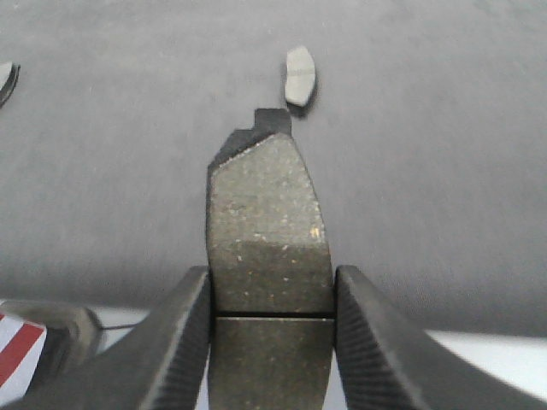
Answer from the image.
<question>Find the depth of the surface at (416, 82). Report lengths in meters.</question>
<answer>0.473 meters</answer>
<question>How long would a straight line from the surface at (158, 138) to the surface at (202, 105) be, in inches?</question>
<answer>2.6 inches</answer>
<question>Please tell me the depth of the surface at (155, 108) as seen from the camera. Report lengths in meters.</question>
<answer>0.489 meters</answer>
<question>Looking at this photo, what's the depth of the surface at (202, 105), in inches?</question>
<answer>19.1 inches</answer>
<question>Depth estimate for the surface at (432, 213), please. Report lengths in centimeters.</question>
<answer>36.8 centimeters</answer>
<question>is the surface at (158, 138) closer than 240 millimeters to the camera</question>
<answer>No</answer>
